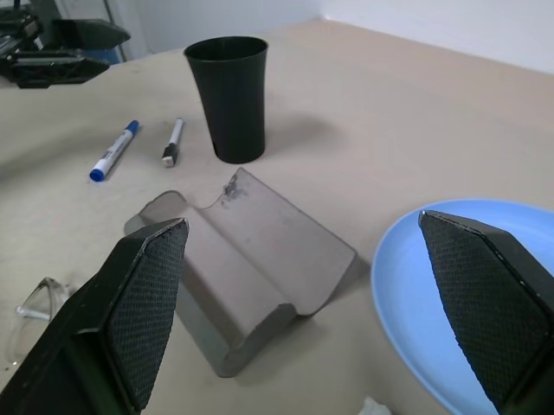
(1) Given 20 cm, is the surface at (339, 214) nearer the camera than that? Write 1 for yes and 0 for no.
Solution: 0
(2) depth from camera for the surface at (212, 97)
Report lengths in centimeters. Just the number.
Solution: 33.1
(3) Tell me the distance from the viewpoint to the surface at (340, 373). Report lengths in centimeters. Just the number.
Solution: 19.8
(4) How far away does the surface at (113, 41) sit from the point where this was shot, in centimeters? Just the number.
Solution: 33.9
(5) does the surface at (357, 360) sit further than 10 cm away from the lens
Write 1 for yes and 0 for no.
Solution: 1
